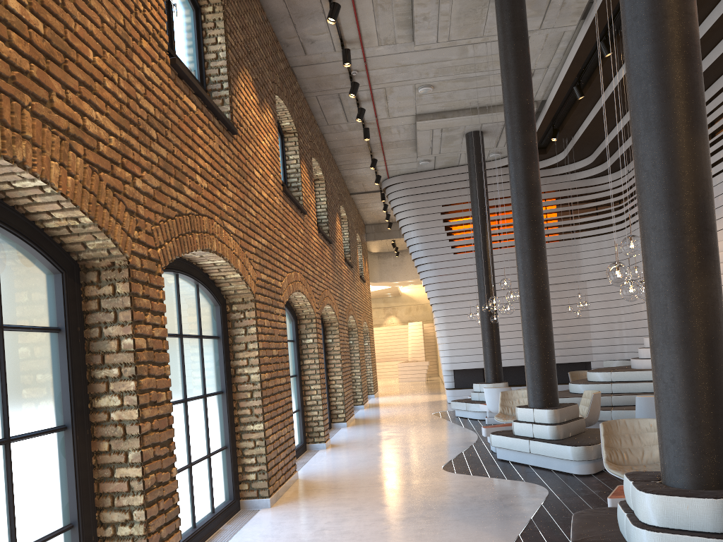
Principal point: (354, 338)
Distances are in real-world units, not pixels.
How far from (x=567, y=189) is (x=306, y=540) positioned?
13001mm

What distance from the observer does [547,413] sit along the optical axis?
7.42 metres

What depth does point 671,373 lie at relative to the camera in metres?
3.32

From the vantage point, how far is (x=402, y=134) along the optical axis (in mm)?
13334

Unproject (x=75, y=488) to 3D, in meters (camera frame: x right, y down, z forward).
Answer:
(-1.61, 0.87, 3.59)

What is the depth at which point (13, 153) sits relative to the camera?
2749 mm

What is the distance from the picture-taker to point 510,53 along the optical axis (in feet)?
25.4

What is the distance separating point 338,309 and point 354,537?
8.40 metres

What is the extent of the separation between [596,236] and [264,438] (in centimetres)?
1142

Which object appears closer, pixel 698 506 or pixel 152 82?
pixel 698 506

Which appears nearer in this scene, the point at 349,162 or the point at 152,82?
the point at 152,82

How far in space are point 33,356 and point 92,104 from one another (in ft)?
4.74

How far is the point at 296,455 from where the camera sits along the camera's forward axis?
9550 mm

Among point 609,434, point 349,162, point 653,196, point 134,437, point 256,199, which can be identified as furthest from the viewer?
point 349,162

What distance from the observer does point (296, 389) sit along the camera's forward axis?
400 inches

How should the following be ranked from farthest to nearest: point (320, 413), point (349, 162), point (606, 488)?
point (349, 162) > point (320, 413) > point (606, 488)

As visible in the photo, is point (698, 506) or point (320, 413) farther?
point (320, 413)

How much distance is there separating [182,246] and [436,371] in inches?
1221

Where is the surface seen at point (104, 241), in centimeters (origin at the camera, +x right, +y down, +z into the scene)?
(-144, -56, 358)

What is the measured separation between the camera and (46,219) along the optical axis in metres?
3.37

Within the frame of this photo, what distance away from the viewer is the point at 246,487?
6.57 meters

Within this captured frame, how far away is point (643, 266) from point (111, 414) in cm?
321

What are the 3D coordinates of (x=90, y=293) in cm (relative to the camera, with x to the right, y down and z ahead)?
(-160, -27, 378)
